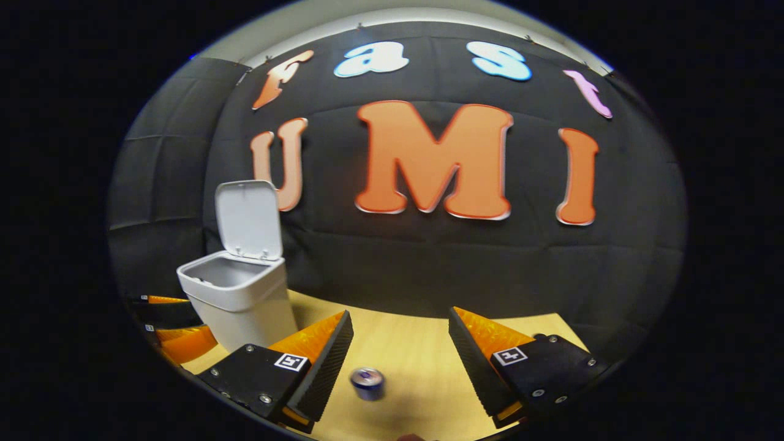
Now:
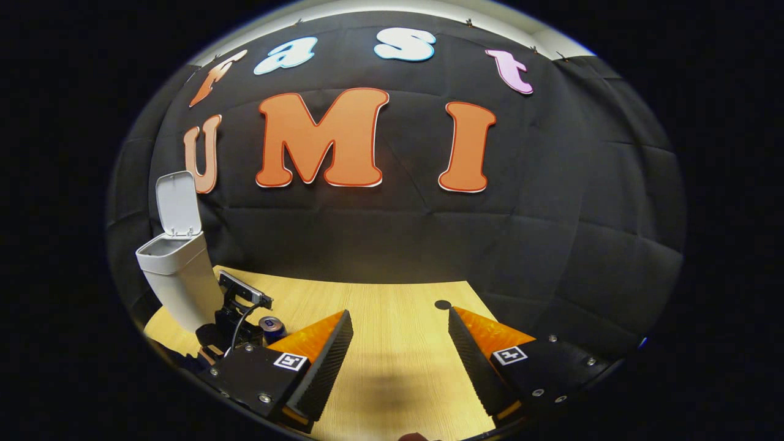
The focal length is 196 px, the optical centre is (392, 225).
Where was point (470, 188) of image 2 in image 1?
[582, 220]
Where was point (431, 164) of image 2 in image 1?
[549, 195]
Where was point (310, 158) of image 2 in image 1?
[429, 182]
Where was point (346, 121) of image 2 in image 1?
[470, 141]
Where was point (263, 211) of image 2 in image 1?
[361, 238]
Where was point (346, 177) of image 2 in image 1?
[471, 207]
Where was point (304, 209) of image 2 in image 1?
[416, 241]
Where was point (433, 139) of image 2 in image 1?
[553, 168]
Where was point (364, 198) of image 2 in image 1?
[482, 231]
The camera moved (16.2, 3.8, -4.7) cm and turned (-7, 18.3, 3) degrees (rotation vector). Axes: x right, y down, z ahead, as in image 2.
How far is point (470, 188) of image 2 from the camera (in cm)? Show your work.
Same point in image 1: (582, 220)
Lens distortion: too large to triangulate
Depth ~ 57.4 cm
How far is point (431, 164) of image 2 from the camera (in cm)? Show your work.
Same point in image 1: (549, 195)
Lens distortion: too large to triangulate
Depth ~ 52.8 cm
